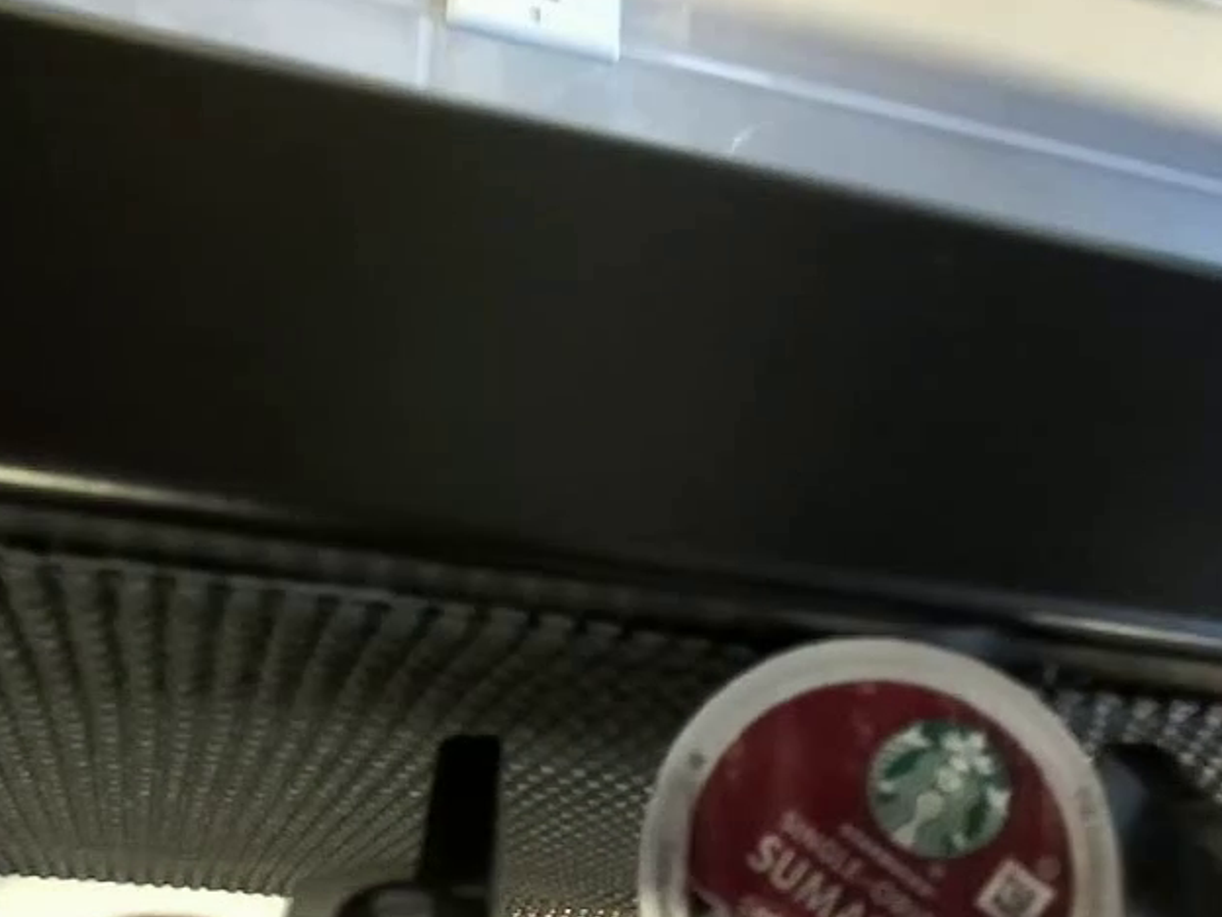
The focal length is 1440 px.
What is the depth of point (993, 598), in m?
0.150
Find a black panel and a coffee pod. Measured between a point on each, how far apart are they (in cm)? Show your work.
Black panel: pixel (517, 343), depth ≈ 14.0 cm
Coffee pod: pixel (878, 884), depth ≈ 14.9 cm
Offset in the image plane ≈ 6.6 cm
Depth offset = 14.9 - 14.0 = 0.9 cm
Straight-line distance = √(offset in the image plane² + depth offset²) = √(6.6² + 0.9²) = 6.7 cm
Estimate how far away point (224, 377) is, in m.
0.131
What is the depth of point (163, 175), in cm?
13.3
